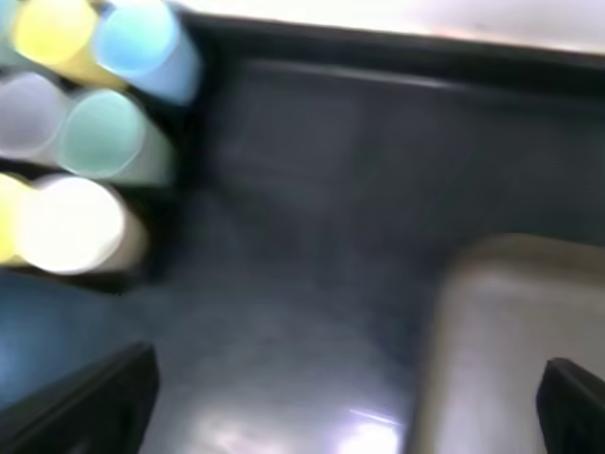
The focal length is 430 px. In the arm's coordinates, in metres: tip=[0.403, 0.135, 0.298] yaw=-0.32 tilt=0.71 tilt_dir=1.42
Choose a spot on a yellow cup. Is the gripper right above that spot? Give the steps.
Yellow cup: pixel (55, 24)
Going straight down, the gripper lands at: (396, 323)
Gap right in the image ≈ -0.295 m
Gap up in the image ≈ 0.249 m
Image right, in the arm's axes = (cos(yaw), sin(yaw)) = (cos(-0.32), sin(-0.32)) = (0.949, -0.315)
Image up, in the arm's axes = (-sin(yaw), cos(yaw)) = (0.315, 0.949)
Move = gap right * image right + gap up * image up = -0.295 * (0.949, -0.315) + 0.249 * (0.315, 0.949) = (-0.202, 0.329) m
New position = tip + move = (0.403, 0.135) + (-0.202, 0.329) = (0.201, 0.464) m
Distance to move = sqrt((-0.202)^2 + 0.329^2) = 0.386 m
Lined up (within 0.02 m)? 0.386 >= 0.02, so no
